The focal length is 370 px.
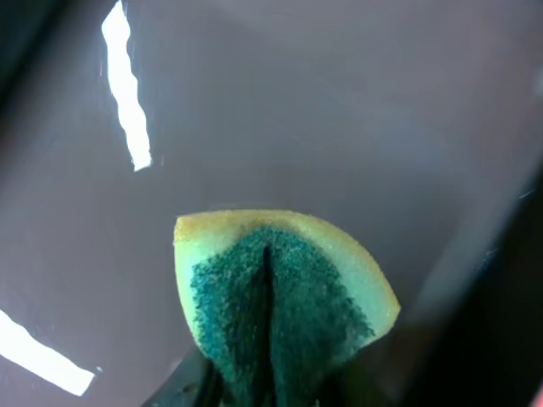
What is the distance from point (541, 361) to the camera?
104 millimetres

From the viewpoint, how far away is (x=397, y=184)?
132mm

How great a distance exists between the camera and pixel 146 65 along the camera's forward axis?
12.5 centimetres

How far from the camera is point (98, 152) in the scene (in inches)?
4.94

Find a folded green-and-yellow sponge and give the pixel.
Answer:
(278, 295)

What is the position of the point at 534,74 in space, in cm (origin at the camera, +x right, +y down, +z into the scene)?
(9.7, -4.8, 13.4)

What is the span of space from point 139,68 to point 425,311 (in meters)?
0.133

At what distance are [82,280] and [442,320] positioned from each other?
0.426 ft

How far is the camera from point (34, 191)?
0.408 feet

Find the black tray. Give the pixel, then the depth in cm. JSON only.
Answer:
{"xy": [307, 113], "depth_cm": 12.9}

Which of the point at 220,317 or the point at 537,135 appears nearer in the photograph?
the point at 220,317

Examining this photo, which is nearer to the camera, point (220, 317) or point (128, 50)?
point (220, 317)

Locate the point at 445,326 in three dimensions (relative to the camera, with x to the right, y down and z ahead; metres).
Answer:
(0.064, 0.045, 0.134)

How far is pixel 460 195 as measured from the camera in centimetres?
13.3

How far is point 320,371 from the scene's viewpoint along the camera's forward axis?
0.069m

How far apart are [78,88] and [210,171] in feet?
0.173

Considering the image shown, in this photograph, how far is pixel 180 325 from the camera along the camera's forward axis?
0.129 m

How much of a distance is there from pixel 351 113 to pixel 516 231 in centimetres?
7.4
